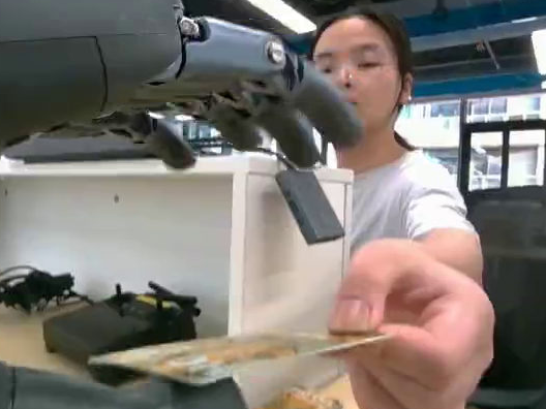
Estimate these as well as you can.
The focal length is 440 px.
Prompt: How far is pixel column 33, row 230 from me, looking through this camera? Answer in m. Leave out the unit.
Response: 0.84

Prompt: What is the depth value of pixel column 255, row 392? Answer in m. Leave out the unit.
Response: 0.41

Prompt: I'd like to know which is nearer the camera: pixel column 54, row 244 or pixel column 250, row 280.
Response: pixel column 250, row 280

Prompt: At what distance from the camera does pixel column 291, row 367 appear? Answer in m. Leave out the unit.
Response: 0.45

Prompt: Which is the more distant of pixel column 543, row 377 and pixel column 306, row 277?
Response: pixel column 543, row 377

